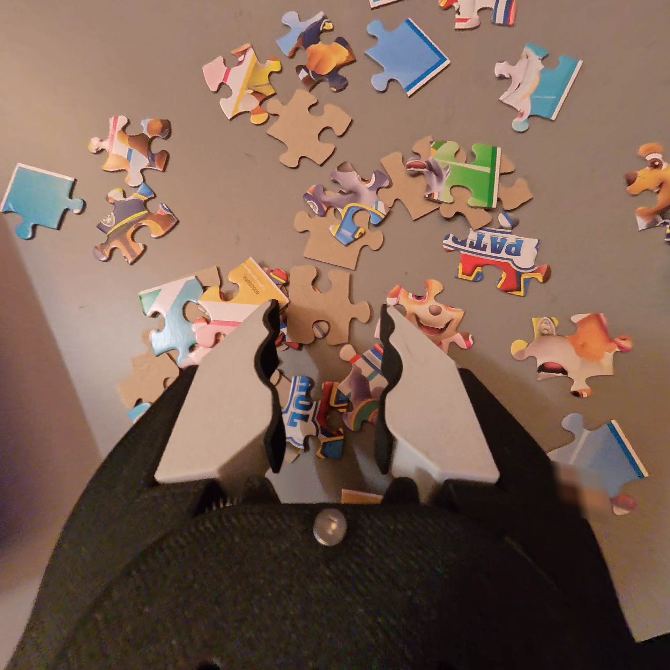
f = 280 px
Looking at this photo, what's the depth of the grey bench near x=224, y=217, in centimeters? 16.4 cm.
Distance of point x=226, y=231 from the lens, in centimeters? 16.4 cm.
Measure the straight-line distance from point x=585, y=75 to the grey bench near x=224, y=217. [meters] 0.219 m.
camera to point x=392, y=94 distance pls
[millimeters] 165 mm.
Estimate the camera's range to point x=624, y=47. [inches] 6.2 in.
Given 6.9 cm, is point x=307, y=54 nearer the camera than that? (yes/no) No.
